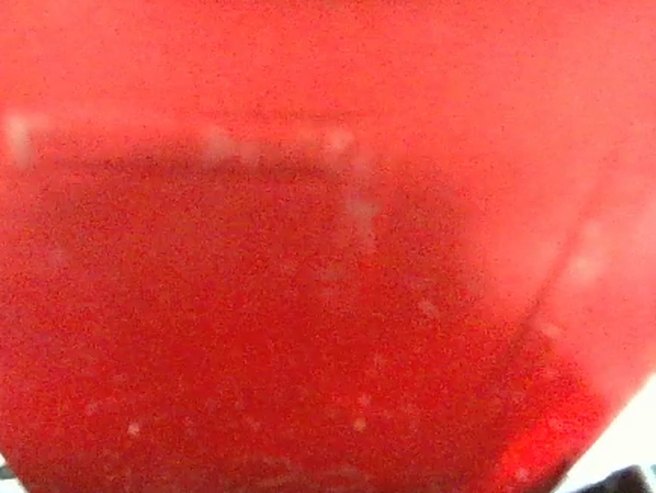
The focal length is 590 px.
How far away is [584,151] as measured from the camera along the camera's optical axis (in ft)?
0.15

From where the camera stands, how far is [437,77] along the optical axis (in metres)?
0.04

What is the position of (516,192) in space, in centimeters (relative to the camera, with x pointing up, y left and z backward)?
(0.4, -1.4, -4.7)

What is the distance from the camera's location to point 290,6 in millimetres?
41

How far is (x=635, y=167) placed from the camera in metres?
0.05

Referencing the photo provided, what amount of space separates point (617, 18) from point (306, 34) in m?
0.02

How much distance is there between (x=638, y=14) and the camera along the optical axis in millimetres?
42

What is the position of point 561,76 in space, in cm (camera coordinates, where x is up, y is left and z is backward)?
(1.2, -1.6, -4.4)

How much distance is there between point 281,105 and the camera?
0.142 feet

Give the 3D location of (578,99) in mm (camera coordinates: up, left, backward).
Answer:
(10, -18, -44)

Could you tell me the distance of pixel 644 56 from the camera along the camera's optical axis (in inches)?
1.70

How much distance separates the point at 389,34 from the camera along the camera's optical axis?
0.04 metres

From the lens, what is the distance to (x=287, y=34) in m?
0.04
